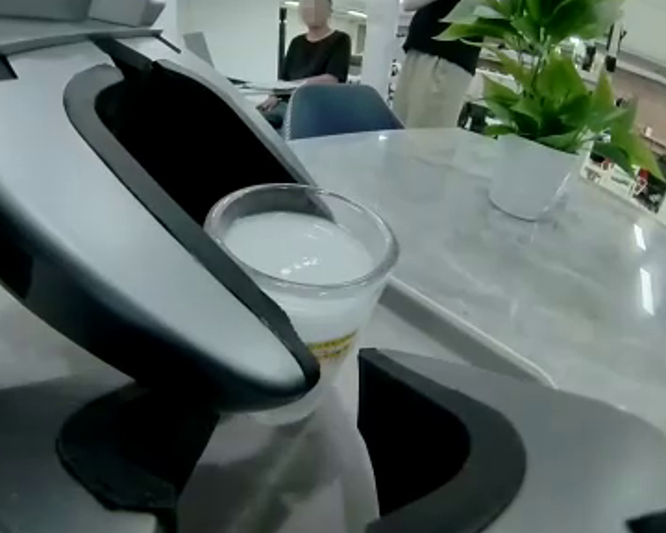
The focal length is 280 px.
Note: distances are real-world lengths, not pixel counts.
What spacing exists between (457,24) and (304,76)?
63.21 inches

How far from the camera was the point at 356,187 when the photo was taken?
345 millimetres

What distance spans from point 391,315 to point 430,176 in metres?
0.304

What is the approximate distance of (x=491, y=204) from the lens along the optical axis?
35.7cm

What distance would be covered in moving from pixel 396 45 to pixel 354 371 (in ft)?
10.394

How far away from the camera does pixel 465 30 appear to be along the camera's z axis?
212 mm

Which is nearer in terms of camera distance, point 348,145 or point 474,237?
point 474,237

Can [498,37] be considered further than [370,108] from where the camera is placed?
No

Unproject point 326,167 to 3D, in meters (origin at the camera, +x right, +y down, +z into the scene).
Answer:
(-0.007, -0.142, 0.387)

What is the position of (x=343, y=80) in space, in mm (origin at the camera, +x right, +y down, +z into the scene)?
(95, -1102, 1451)

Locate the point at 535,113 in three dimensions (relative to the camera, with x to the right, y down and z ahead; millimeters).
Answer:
(227, -152, 249)

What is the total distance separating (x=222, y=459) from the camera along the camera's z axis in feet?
0.350

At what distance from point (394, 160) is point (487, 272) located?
27.6 centimetres

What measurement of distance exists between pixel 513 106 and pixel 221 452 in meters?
0.379

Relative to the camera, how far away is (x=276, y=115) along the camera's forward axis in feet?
4.811

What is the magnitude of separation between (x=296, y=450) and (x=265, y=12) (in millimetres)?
6445

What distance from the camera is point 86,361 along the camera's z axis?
0.123 metres

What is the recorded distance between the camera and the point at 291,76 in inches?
60.15

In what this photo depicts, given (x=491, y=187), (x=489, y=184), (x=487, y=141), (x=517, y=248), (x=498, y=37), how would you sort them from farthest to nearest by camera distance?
(x=487, y=141)
(x=489, y=184)
(x=491, y=187)
(x=517, y=248)
(x=498, y=37)

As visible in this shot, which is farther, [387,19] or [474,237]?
[387,19]

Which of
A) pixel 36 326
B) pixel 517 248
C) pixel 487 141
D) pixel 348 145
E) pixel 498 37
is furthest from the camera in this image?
pixel 487 141

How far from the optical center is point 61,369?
0.114 meters

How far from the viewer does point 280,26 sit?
14.732 feet
